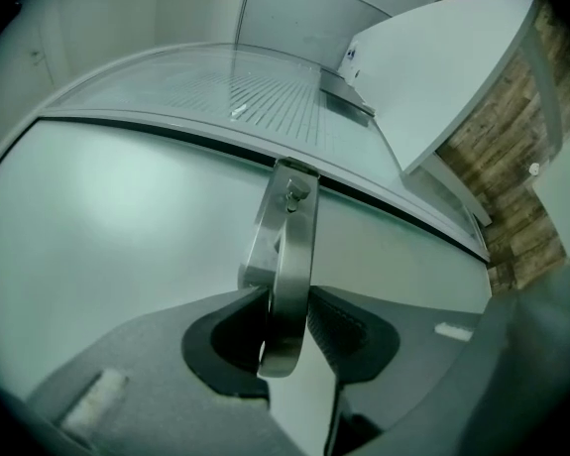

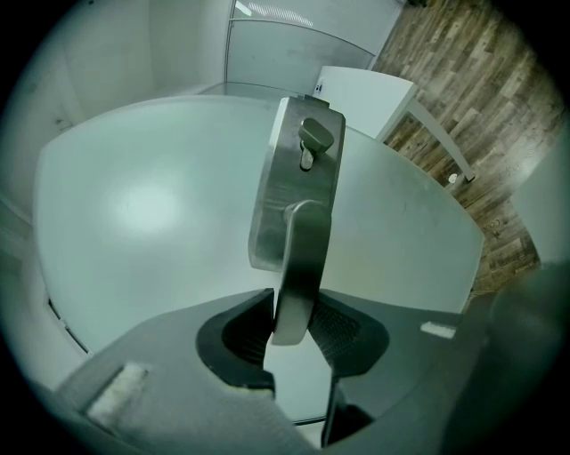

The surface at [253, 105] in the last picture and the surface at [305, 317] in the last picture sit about 66 inches from each other.
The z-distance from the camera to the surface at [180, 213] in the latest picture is 18 inches.
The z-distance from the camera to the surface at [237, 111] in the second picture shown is 38 inches.
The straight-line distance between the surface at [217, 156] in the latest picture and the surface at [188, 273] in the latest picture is 24 inches.
